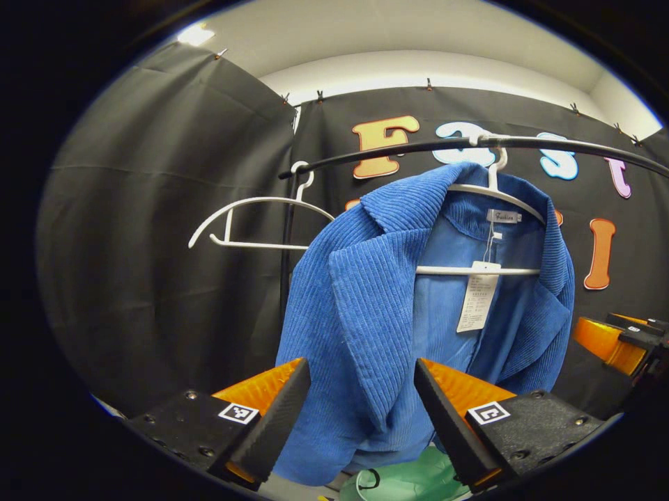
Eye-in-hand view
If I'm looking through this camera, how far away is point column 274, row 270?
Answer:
about 96.7 cm
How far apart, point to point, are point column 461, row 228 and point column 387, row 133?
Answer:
about 82.6 cm
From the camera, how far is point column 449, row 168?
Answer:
about 17.8 cm
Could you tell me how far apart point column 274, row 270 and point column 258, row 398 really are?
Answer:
about 91.6 cm
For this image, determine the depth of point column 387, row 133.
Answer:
about 82.0 cm
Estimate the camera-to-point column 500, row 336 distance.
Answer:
about 23.7 cm
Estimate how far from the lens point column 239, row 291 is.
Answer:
about 79.5 cm
